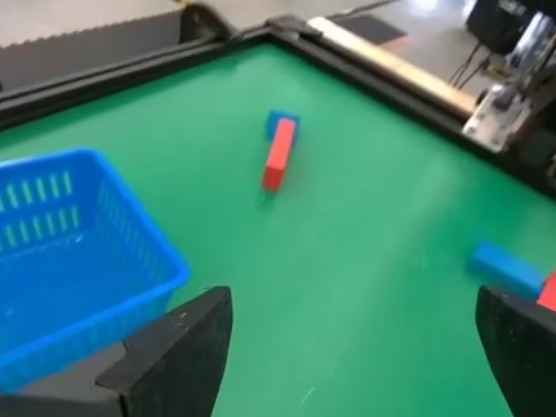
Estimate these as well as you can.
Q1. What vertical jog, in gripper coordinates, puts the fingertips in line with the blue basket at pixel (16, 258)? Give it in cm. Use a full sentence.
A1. For the arm to point straight at the blue basket at pixel (16, 258), its up/down shift in gripper coordinates is 3.8 cm down.

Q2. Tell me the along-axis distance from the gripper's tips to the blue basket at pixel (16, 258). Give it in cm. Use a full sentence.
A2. Along the tool axis, the blue basket at pixel (16, 258) sits beyond the tool tip by 12.3 cm.

